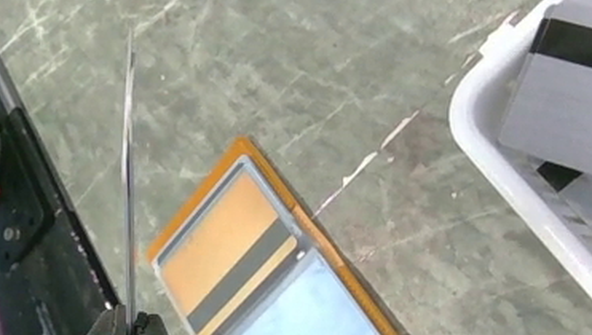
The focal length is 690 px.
what is distance of the spot at [300, 295] to the camera
(in mm) Roughly is fine. Say it as you would aloud.
Answer:
Three hundred fifty-five millimetres
Between the spot at [420, 214] and the spot at [528, 190], which is nearer the lens?
Answer:
The spot at [528, 190]
Give me the direct distance from the spot at [528, 190] to the spot at [2, 34]. (in mm) Roughly is fine. Say it as you would aloud.
Answer:
Four hundred seventy-four millimetres
Okay, how far behind the spot at [458, 260] does the spot at [18, 77] sit? (in mm) Roughly is fine. Say it as you would aloud.
Answer:
Two hundred thirty-two millimetres
What's the distance between the spot at [197, 58] and the spot at [300, 295]? (in mm) Roughly is fine. Say it as you would aloud.
Answer:
One hundred seventy-one millimetres
does the camera sit more than 300 millimetres from the spot at [2, 34]
Answer:
Yes
